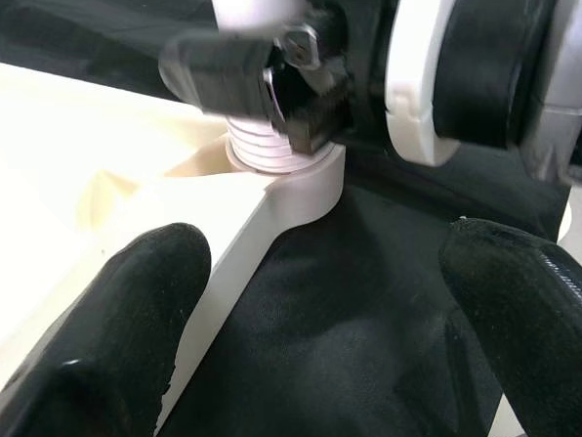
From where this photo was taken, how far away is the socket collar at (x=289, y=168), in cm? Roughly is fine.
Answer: around 20 centimetres
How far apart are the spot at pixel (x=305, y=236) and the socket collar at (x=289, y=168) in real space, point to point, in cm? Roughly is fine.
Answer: around 6 centimetres
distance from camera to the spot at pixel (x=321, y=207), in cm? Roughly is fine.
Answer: around 24 centimetres
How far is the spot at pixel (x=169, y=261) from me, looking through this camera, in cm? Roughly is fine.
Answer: around 8 centimetres
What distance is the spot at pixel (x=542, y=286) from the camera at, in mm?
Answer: around 66 millimetres
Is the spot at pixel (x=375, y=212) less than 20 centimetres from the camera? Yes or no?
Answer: no
